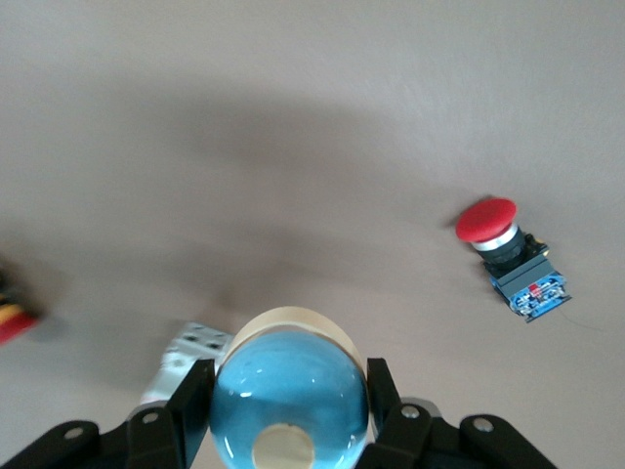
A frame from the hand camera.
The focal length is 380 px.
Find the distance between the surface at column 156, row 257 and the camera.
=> 28.1 cm
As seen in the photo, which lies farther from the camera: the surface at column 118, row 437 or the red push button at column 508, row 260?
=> The red push button at column 508, row 260
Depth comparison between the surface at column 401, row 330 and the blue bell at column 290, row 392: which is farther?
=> The surface at column 401, row 330
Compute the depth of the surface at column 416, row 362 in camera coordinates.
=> 29.1 cm
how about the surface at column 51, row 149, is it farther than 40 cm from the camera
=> No
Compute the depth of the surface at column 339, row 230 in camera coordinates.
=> 26.4 cm
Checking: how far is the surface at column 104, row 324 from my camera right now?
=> 30.3 cm
